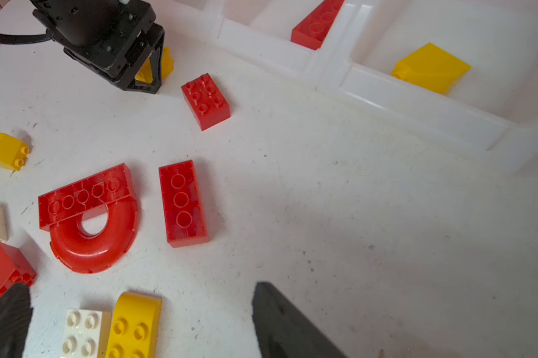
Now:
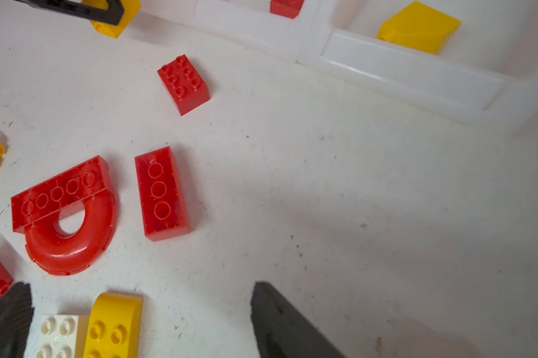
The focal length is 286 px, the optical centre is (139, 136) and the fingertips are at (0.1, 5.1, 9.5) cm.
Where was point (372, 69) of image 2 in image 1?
[386, 103]
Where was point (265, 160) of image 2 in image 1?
[281, 179]
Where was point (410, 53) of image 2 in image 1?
[422, 92]
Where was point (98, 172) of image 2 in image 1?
[123, 178]
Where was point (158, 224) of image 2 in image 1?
[179, 231]
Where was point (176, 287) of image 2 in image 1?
[193, 292]
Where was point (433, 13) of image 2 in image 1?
[445, 56]
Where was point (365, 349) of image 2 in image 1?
out of view
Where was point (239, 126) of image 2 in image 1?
[257, 145]
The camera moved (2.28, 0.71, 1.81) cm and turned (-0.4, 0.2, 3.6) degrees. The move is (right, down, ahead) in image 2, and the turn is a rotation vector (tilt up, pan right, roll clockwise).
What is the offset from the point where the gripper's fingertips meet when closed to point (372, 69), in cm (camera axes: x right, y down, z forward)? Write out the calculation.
In image 1: (386, 103)
Lens distortion: small, but non-square pixels can throw off triangulation
Estimated depth ≈ 19.7 cm
Right of the camera ≈ 16.2 cm
Down from the camera ≈ -4.3 cm
From the fingertips = (right, down, depth) − fingertips = (16.2, -4.3, 19.7) − (0.1, 5.1, 9.5) = (16.1, -9.4, 10.2) cm
If I closed now, would that point be between the fingertips? no
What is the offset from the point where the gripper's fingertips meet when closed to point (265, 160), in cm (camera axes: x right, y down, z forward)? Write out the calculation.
In image 1: (281, 179)
Lens distortion: small
With the camera's turn undone = (281, 179) rotated by (0.4, -0.2, -3.6) degrees = (282, 168)
Parallax in x = 282 − 265 = 17 px
Pixels from centre = 282 − 139 = 143 px
Depth = (focal length × move right − pixels from centre × move ahead) / parallax = (286 × 2.28 − 143 × 1.81) / 17 = (652.08 − 258.83) / 17 = 393.25 / 17 = 23.1 cm
Right of the camera ≈ 10.3 cm
Down from the camera ≈ 1.8 cm
From the fingertips = (right, down, depth) − fingertips = (10.3, 1.8, 23.1) − (0.1, 5.1, 9.5) = (10.2, -3.3, 13.6) cm
If I closed now, would that point be between the fingertips? no
